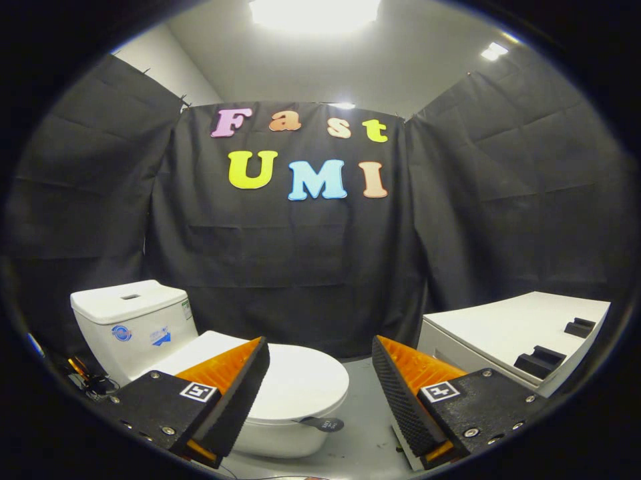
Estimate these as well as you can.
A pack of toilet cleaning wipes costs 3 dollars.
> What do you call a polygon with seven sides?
A polygon with seven sides is called a heptagon.
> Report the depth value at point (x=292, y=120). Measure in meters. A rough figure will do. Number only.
1.4
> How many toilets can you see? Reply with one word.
One
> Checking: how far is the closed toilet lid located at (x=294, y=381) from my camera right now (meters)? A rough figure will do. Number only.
0.4
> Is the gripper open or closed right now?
It is open.
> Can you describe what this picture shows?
A gripper with two black and orange fingers is in front of a white toilet and a white cabinet, with colourful letters on a black curtain behind them.
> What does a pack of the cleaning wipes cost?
3 dollars
